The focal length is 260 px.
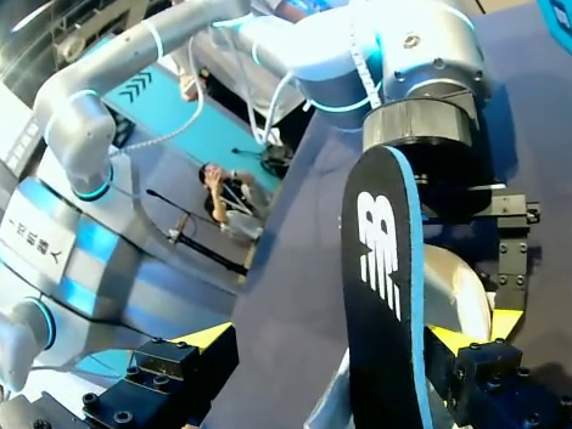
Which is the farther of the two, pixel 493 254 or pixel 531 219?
pixel 493 254

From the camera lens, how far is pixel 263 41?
38.0 centimetres

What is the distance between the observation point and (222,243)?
2.31 meters

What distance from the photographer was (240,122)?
2647 mm

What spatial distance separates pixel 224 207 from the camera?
78.34 inches

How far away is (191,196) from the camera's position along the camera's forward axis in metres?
2.23

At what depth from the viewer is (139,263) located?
63.6 cm

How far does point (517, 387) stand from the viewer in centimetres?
3.7

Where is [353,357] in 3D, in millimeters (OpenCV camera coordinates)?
(36, 81, 125)

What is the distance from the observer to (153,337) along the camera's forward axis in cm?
64.0

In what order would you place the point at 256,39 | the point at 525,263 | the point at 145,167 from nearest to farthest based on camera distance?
the point at 525,263, the point at 256,39, the point at 145,167

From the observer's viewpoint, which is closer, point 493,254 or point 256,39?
point 493,254

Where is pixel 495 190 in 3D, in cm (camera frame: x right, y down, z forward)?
(12.6, -1.8, 11.8)

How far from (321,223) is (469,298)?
302 mm

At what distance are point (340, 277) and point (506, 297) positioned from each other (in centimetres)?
21.2

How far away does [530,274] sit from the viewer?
12.8cm

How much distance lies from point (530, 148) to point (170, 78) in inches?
112.04

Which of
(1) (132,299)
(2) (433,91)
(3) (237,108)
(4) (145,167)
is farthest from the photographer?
(3) (237,108)

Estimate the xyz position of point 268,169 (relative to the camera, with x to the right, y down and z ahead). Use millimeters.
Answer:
(-191, -472, 2670)

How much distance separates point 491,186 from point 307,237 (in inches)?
12.05

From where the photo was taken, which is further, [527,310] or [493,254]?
[493,254]

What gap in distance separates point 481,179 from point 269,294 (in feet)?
1.17

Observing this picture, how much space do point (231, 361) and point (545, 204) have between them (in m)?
0.26
